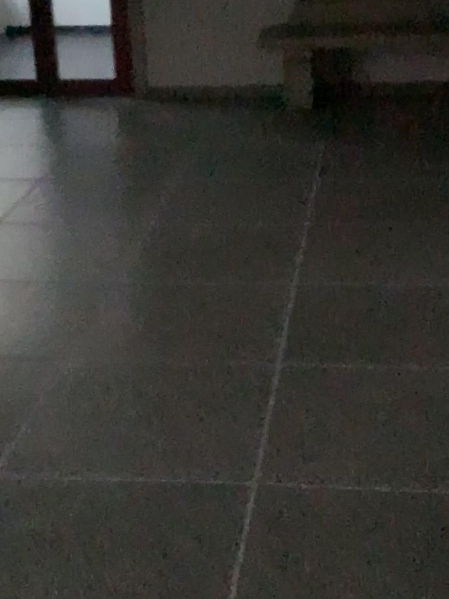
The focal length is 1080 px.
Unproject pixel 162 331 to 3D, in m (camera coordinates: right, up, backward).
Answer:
(-0.21, -0.11, -3.60)

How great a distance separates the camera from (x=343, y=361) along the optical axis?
3324mm

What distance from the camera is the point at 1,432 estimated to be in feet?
9.92

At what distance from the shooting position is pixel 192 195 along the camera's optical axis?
4941 millimetres

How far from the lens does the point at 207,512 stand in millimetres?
2612

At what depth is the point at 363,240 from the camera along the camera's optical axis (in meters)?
4.30

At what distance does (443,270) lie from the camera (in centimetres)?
396

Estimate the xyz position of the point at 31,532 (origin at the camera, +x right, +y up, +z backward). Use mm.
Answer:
(-457, -550, -2569)

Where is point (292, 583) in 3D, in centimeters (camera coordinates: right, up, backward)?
(15, -61, -235)

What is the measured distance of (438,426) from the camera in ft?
9.59

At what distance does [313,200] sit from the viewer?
4.81 metres

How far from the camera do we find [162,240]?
4.41 metres
